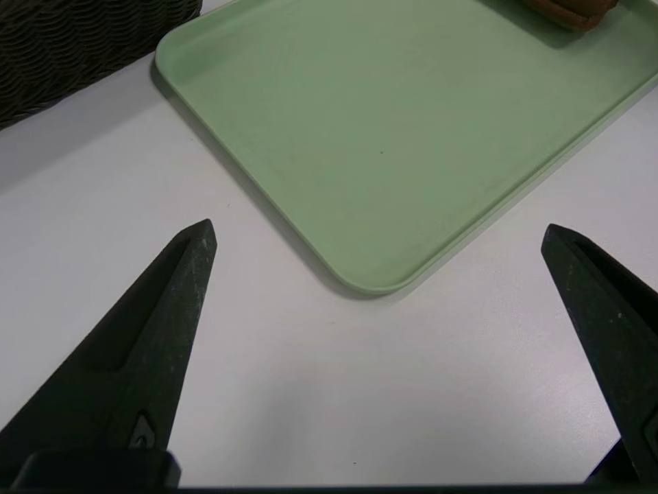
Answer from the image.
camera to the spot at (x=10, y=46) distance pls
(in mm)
271 mm
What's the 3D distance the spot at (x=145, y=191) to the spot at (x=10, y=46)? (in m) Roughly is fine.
0.11 m
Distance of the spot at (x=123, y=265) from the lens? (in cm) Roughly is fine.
28 cm
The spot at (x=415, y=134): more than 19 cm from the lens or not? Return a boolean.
true
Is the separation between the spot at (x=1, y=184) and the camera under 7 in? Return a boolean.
false
